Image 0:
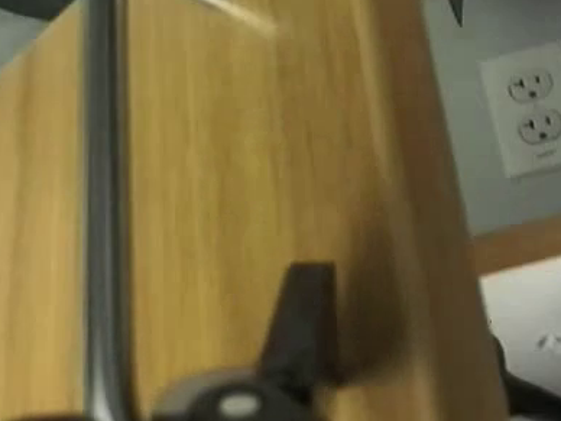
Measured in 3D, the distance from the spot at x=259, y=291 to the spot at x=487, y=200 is 66 centimetres.
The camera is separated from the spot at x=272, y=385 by 12 centimetres.
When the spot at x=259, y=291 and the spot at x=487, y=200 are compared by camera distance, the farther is the spot at x=487, y=200.
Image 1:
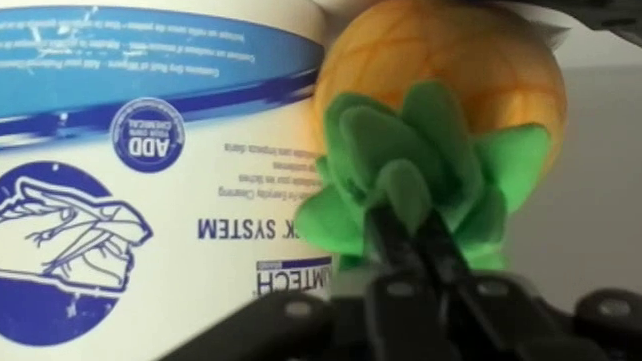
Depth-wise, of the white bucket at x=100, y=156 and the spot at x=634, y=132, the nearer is the white bucket at x=100, y=156.
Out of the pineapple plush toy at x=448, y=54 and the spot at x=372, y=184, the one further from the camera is the pineapple plush toy at x=448, y=54.
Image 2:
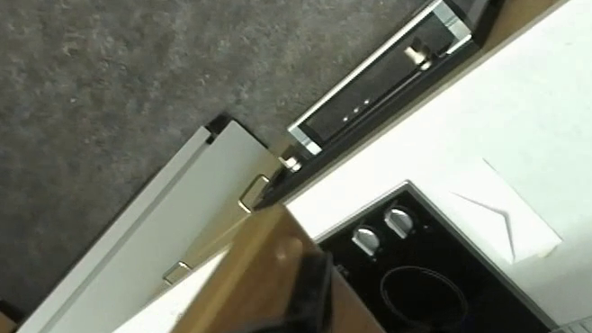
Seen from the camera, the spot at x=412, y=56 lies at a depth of 103 centimetres.
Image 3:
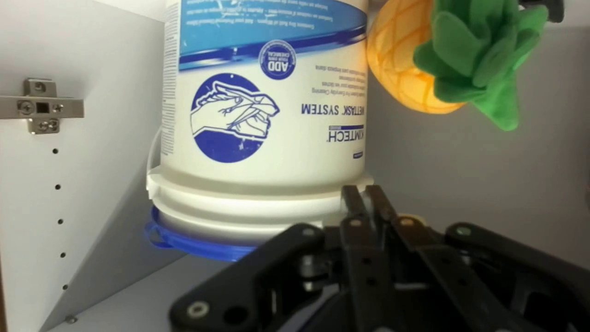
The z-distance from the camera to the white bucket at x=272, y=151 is 21 centimetres.
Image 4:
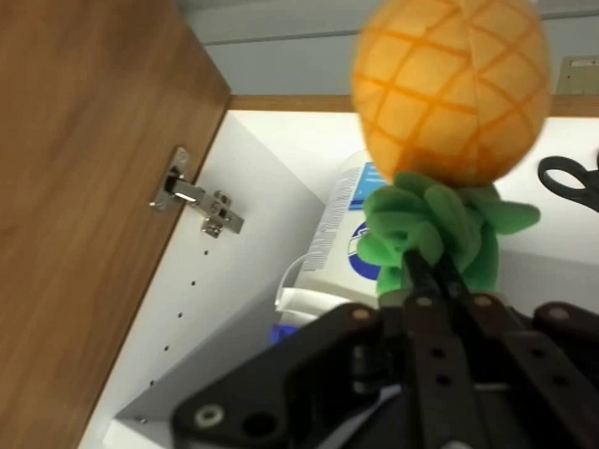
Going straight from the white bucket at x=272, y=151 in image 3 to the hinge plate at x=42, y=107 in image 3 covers 19 centimetres.
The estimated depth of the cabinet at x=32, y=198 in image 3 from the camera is 27 centimetres.
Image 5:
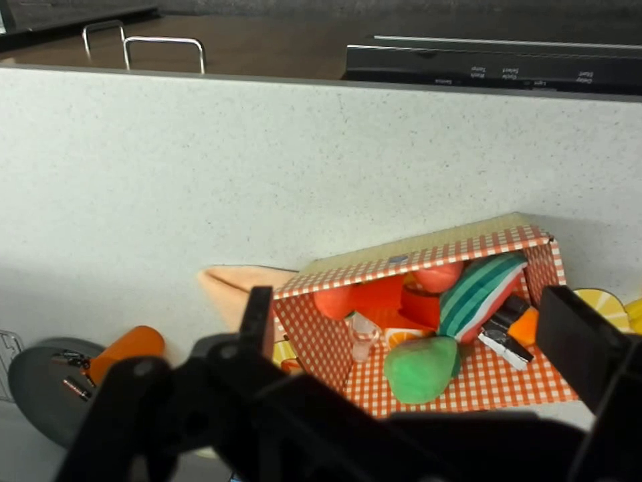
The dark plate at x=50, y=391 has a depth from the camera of 79 centimetres.
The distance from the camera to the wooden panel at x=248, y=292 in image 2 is 24 centimetres.
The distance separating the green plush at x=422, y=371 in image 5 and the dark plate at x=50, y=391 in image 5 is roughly 63 centimetres.
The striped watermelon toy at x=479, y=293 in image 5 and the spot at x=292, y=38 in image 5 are 60 centimetres apart.
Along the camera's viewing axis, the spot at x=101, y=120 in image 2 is 288 centimetres out.
